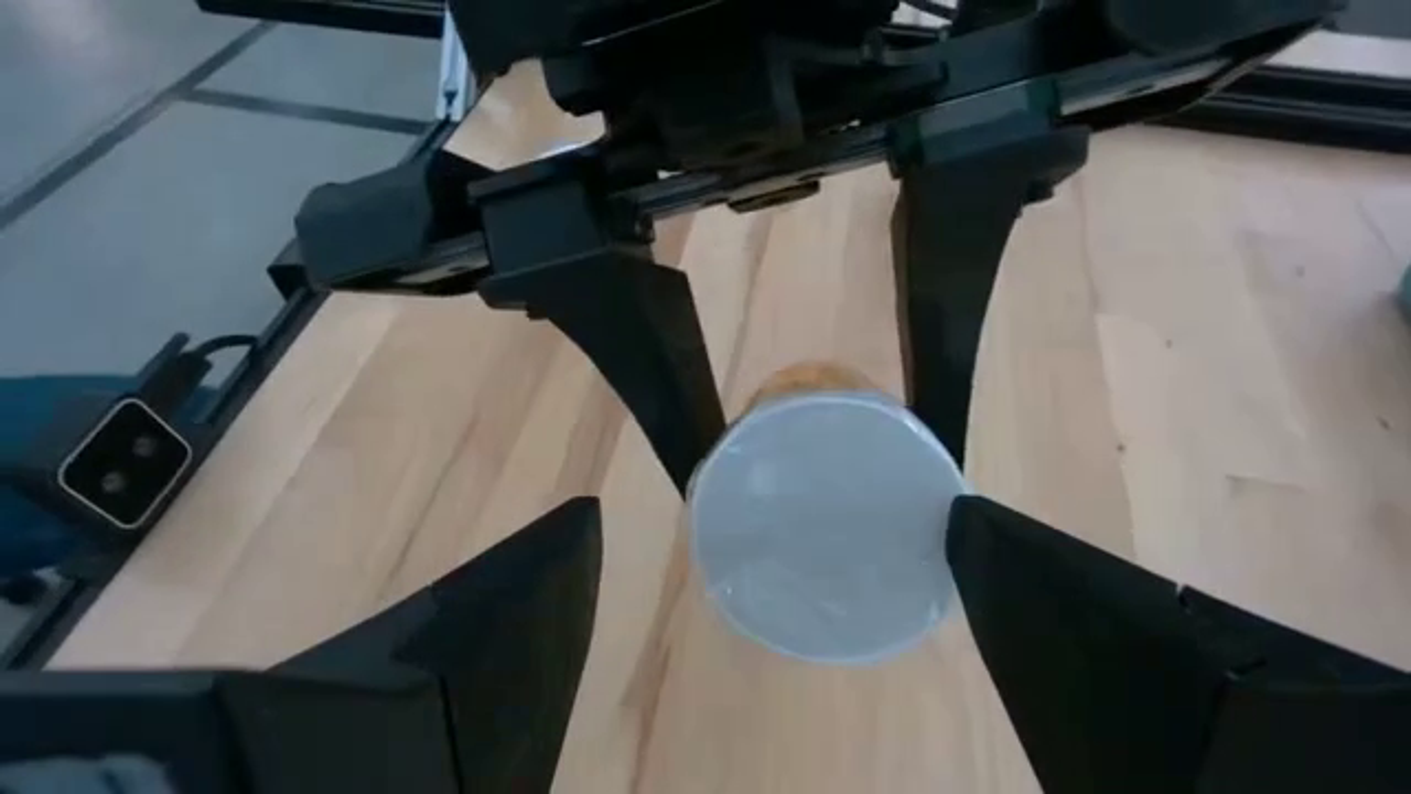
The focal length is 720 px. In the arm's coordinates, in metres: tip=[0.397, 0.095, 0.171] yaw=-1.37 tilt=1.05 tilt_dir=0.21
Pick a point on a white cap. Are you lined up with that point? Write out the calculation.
White cap: at (830, 484)
Going straight down, the gripper lands at: (776, 534)
Offset right in the image ≈ 0.008 m
Offset up in the image ≈ 0.006 m
Image right, in the arm's axes = (cos(yaw), sin(yaw)) = (cos(-1.37), sin(-1.37)) = (0.199, -0.980)
Image up, in the arm's axes = (-sin(yaw), cos(yaw)) = (0.980, 0.199)
Move = offset right × image right + offset up × image up = 0.008 × (0.199, -0.980) + 0.006 × (0.980, 0.199) = (0.007, -0.007) m
Target = tip + move = (0.397, 0.095) + (0.007, -0.007) = (0.404, 0.088) m
Distance to move = √(0.007² + (-0.007)²) = 0.010 m
Lined up (within 0.02 m)? 0.010 < 0.02, so yes
